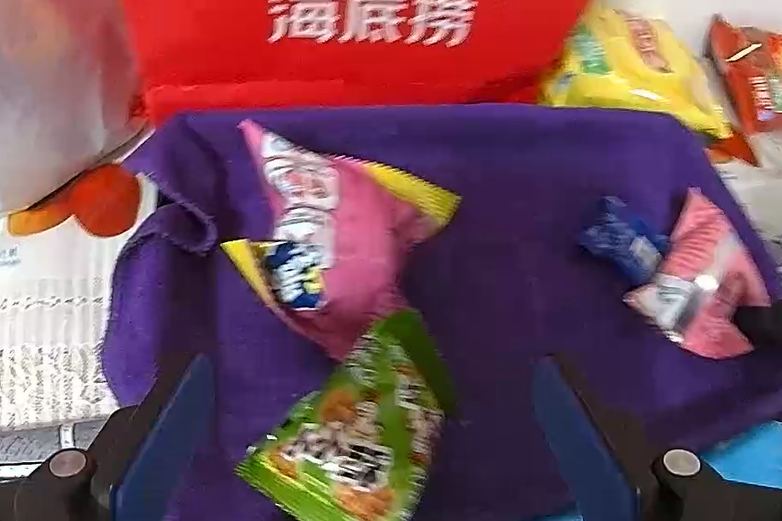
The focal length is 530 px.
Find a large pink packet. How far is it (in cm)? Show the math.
Pixel: (347, 217)
Edge pixels: (275, 312), (352, 158)
Span in pixels = √((352 - 275)² + (312 - 158)²) = 172 px
Actual span ≈ 6.7 cm
Depth = focal length · actual span / span in pixels = 530 · 6.7 / 172 = 20.6 cm
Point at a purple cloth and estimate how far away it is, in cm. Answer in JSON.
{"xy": [503, 287], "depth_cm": 25.6}
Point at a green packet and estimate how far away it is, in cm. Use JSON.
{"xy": [347, 464], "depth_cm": 15.6}
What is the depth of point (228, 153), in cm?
26.2
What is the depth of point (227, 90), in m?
0.252
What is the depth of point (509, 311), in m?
0.249
